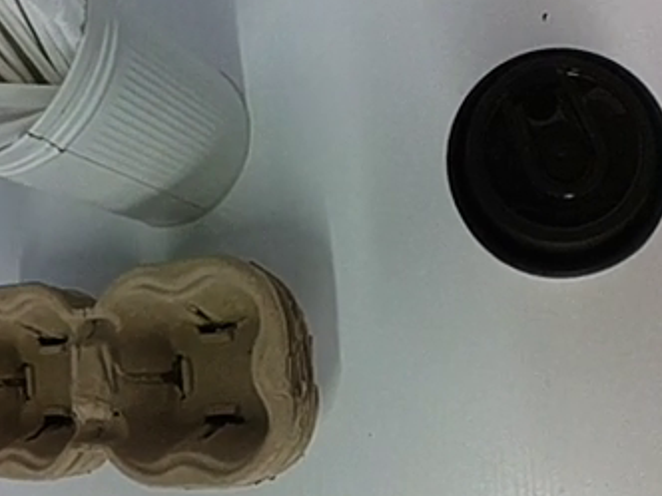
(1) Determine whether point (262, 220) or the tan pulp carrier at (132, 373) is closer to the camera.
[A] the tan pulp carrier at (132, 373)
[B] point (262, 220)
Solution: A
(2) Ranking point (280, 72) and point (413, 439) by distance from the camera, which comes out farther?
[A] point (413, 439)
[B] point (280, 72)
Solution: B
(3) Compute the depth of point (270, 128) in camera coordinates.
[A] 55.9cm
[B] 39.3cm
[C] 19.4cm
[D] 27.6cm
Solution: B
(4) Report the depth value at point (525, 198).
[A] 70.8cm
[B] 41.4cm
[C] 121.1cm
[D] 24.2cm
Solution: D
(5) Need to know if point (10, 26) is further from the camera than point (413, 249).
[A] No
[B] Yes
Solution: A
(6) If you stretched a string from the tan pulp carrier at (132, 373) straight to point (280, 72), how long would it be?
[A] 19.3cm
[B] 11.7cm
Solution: A
